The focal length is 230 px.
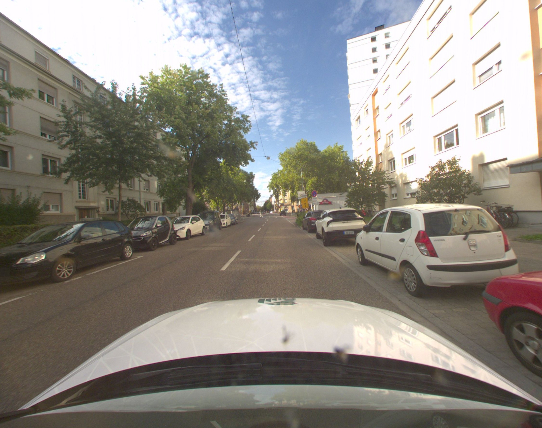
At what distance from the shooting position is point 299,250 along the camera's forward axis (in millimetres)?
9069

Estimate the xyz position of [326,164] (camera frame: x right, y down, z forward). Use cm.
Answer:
(1406, -1251, 5893)

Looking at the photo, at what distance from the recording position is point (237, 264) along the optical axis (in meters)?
6.87

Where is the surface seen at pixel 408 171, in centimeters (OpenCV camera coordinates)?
(1209, -368, 2035)

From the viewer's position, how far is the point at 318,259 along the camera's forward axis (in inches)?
289

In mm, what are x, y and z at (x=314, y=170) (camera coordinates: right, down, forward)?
(10197, -9989, 54417)

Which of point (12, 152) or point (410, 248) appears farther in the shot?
point (12, 152)

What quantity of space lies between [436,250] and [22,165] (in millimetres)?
25273

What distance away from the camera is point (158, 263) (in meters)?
7.15

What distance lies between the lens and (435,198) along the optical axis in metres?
14.3

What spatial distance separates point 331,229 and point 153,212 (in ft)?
108

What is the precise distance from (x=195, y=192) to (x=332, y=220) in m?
22.9

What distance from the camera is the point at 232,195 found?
250 ft

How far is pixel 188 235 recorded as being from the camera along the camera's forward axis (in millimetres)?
14169

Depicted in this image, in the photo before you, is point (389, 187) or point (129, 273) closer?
point (129, 273)

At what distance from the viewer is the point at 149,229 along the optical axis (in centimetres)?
1024

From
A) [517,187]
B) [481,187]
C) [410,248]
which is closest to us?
[410,248]

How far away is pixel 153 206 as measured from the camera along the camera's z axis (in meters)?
35.5

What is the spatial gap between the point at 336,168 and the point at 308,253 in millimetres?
50577

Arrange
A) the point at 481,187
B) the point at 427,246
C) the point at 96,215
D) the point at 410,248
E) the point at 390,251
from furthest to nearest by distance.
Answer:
1. the point at 96,215
2. the point at 481,187
3. the point at 390,251
4. the point at 410,248
5. the point at 427,246

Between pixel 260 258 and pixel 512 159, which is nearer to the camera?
pixel 260 258

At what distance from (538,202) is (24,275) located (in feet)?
56.9

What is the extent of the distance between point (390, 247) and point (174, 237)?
34.2 feet
